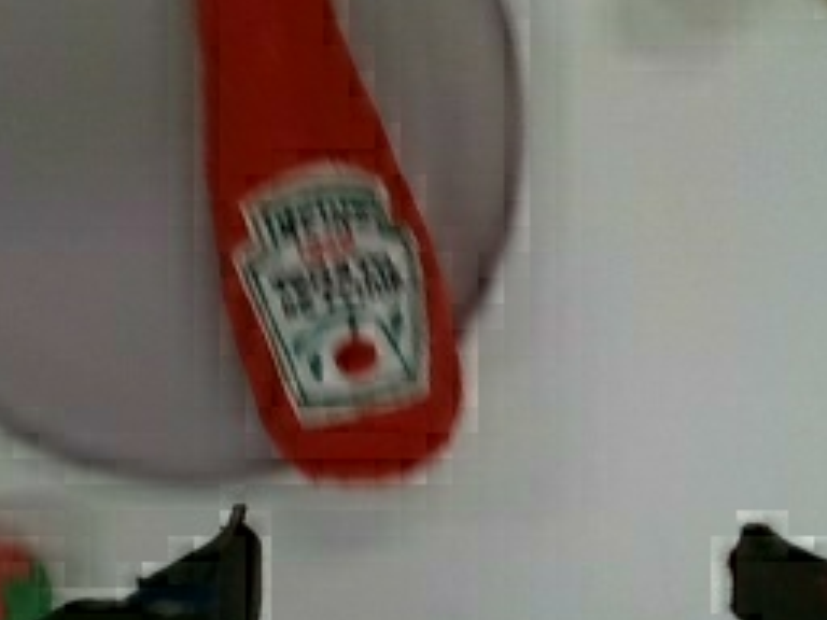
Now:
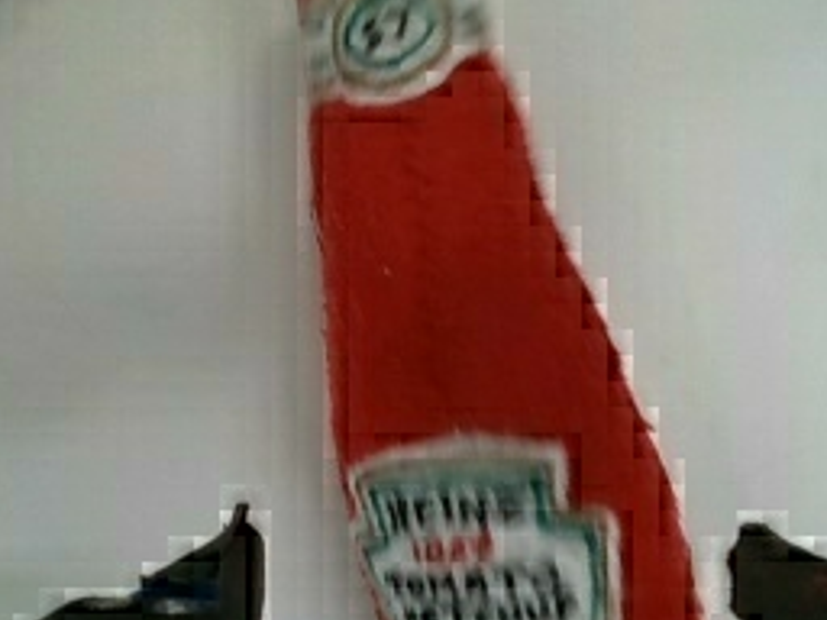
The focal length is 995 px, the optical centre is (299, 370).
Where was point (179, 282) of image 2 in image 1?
out of view
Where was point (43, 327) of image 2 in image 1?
out of view
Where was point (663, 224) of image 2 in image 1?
out of view
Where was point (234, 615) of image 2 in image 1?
on the gripper
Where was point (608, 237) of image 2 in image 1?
out of view
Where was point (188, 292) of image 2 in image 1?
out of view
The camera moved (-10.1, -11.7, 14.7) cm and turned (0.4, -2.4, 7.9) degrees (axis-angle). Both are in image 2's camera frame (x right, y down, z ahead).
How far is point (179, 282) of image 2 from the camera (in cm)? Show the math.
Match in image 1: out of view, so can't triangulate
Estimated depth ≈ 22.9 cm
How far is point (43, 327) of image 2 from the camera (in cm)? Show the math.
Match in image 1: out of view, so can't triangulate
Estimated depth ≈ 22.9 cm
